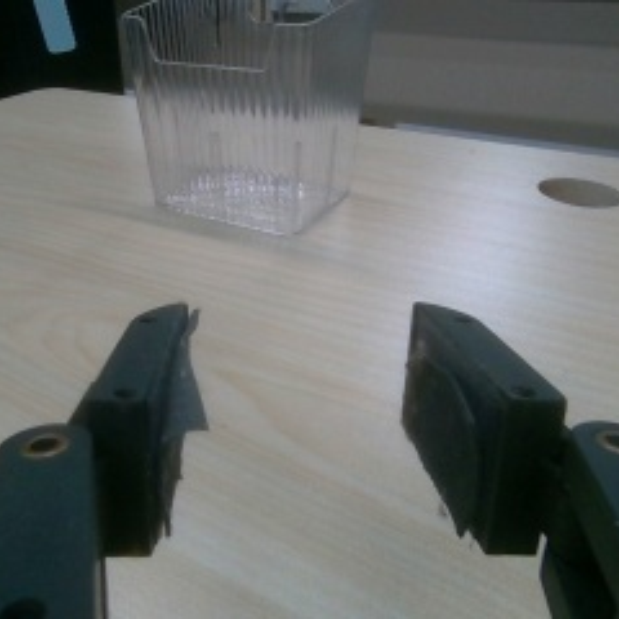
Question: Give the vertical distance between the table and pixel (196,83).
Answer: It's 0.076 m up.

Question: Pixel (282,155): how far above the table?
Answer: It's 0.045 m up.

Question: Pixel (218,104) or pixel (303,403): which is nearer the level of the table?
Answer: Pixel (303,403) is lower.

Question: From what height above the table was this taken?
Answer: It's 0.138 m up.

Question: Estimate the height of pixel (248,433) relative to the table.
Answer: It's 0.000 m up.

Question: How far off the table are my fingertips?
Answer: I'd estimate 0.069 m.

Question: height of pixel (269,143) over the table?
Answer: Its height is 0.051 m.

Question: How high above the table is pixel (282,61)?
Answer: It's 0.089 m up.

